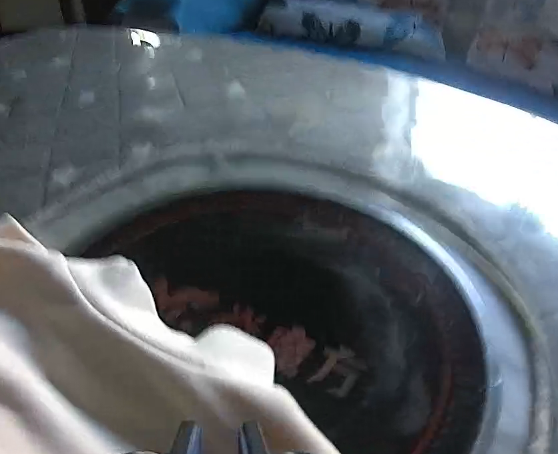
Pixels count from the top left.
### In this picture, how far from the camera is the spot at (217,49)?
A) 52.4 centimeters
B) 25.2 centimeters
A)

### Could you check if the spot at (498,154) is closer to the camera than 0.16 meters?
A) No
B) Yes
A)

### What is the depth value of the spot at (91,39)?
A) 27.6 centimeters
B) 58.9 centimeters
B)

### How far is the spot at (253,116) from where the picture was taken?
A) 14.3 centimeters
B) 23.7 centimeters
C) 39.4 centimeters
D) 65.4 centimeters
C)

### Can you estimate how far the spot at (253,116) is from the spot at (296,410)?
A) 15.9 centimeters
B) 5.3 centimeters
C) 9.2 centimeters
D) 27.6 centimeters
D)

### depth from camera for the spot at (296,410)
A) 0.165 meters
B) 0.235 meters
A)

